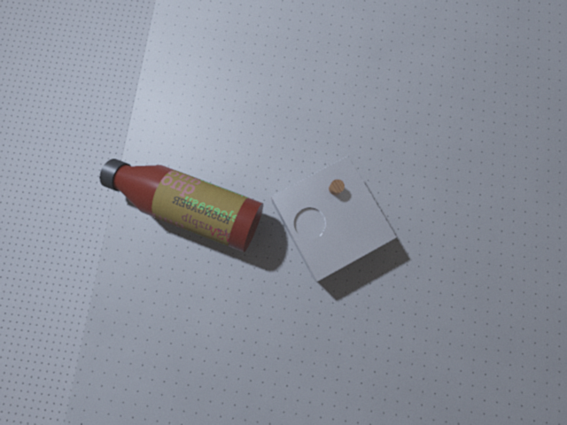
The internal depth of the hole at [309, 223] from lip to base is 4 millimetres.
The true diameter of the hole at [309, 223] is 30 millimetres.
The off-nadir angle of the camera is 8 degrees.
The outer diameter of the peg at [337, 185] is 13 millimetres.
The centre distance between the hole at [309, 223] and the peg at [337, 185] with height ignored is 41 millimetres.
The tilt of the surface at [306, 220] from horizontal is 0 degrees.
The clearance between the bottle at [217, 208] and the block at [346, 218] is 9 millimetres.
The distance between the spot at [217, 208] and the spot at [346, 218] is 118 millimetres.
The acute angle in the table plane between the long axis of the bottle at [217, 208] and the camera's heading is 69 degrees.
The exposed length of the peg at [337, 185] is 12 millimetres.
